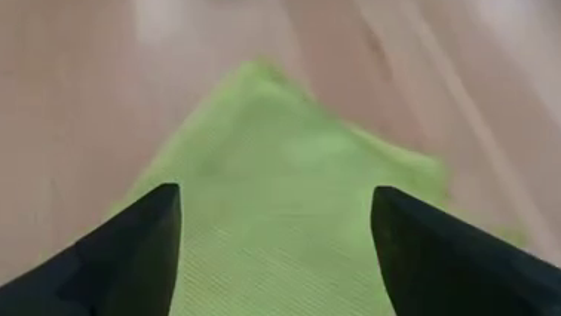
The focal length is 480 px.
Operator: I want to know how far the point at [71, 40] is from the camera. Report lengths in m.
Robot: 0.258m
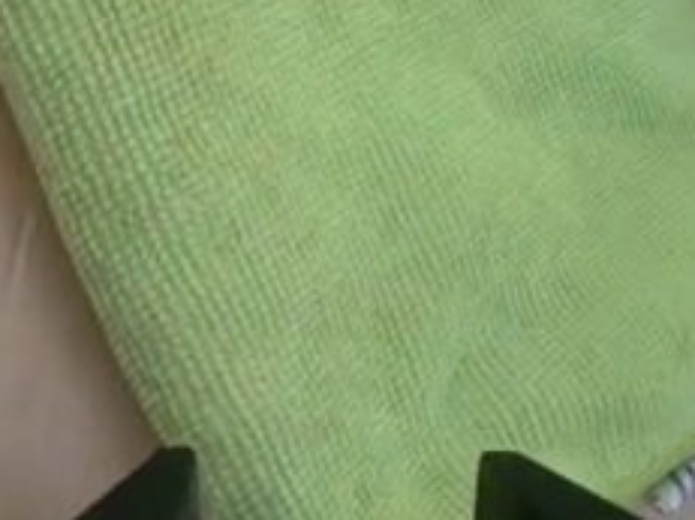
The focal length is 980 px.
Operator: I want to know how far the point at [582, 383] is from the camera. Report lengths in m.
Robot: 0.176m
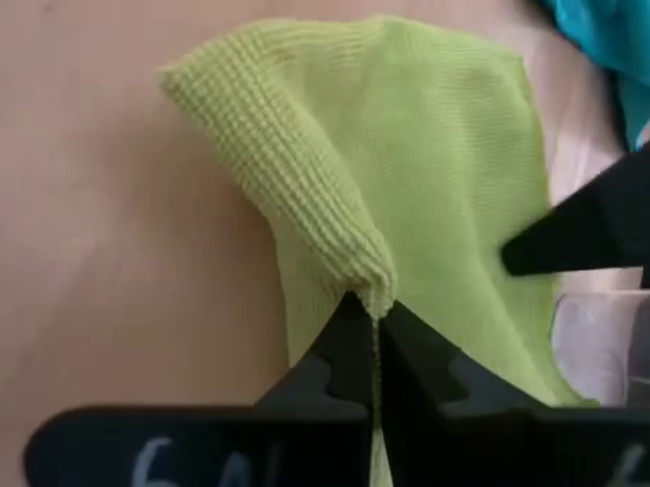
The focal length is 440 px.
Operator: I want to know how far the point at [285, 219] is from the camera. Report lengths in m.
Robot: 0.105m
